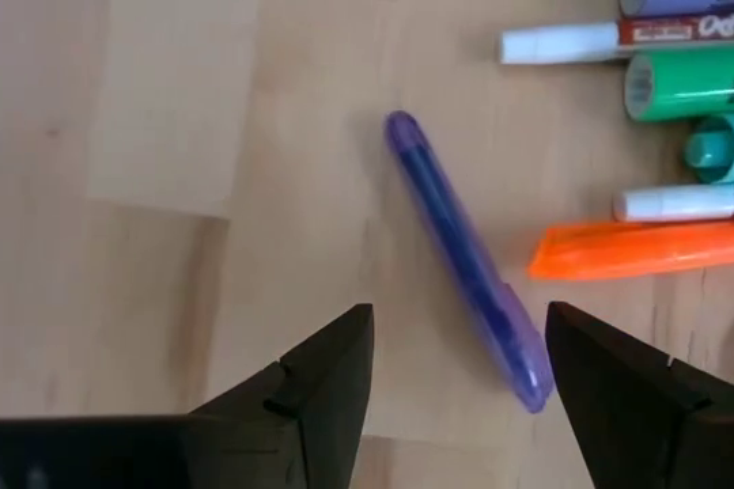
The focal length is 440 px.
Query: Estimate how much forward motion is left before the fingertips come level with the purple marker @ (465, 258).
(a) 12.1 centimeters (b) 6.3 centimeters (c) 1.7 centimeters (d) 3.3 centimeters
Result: c
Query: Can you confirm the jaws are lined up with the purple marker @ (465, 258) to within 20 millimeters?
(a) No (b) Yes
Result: b
